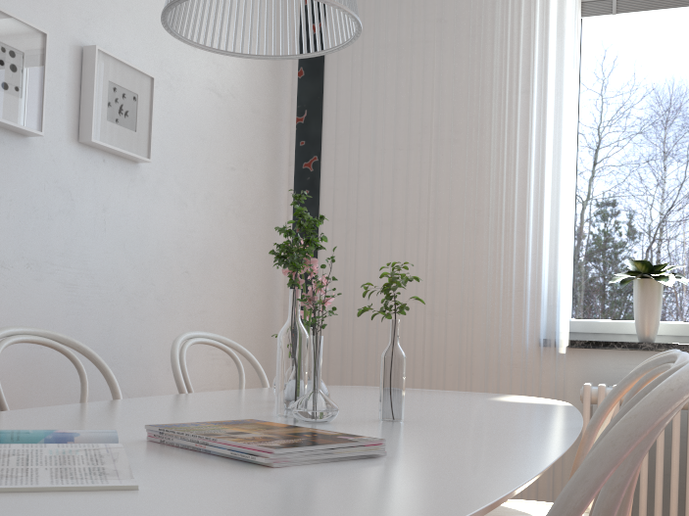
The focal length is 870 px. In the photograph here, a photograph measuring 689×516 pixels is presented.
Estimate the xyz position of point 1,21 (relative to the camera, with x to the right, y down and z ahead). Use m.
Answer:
(-0.83, -0.57, 2.10)

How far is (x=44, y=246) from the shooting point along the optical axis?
2.30m

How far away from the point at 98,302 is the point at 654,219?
7.34 feet

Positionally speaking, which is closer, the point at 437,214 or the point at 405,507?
the point at 405,507

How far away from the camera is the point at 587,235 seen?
12.0ft

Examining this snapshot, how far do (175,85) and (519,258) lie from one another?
1.44 meters

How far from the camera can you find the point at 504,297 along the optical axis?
3.39m

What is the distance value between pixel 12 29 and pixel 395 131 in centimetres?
179

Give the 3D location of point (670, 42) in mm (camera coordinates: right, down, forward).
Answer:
(1299, -855, 3612)

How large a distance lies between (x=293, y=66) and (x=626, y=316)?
1770 mm

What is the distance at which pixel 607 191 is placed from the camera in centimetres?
364

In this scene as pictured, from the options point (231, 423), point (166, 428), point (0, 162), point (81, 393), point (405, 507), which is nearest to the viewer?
point (405, 507)

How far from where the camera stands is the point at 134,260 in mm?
2706

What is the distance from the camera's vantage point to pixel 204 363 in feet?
10.2

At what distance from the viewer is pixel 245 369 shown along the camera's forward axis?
344cm

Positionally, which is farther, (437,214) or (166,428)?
(437,214)

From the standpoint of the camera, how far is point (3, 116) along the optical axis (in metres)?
2.10

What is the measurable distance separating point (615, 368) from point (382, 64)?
1.53 meters

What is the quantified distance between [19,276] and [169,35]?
1.09 m

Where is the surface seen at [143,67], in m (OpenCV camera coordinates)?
(-0.64, -0.60, 2.76)

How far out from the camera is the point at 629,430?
662mm

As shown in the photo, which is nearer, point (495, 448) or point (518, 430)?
point (495, 448)

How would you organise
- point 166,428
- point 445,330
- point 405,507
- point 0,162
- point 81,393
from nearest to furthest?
point 405,507, point 166,428, point 81,393, point 0,162, point 445,330
